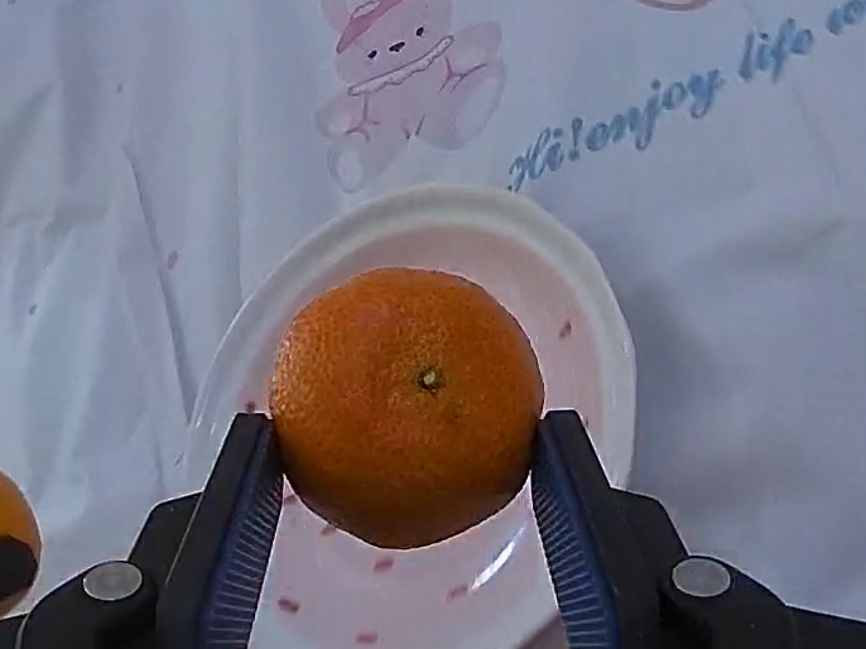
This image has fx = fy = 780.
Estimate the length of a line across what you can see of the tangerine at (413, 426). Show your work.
Real size ≈ 4.7 cm
Opposite edges: (377, 269), (439, 540)
Size in pixels = √((439 - 377)² + (540 - 269)²) = 278 px
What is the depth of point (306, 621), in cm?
26.5
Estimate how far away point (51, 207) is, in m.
0.50
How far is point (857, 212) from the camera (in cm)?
21.7
